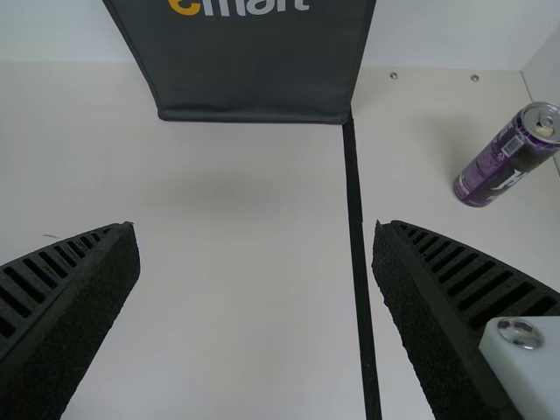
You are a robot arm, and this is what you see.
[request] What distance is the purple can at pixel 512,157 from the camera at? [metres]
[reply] 0.380m
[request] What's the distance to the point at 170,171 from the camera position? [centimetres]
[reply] 50.0cm
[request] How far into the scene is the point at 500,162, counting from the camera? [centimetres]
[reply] 39.5cm
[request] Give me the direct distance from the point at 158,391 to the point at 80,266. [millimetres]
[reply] 359mm
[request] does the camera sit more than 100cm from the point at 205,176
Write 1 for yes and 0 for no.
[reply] 0
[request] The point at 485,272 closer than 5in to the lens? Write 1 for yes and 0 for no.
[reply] 1
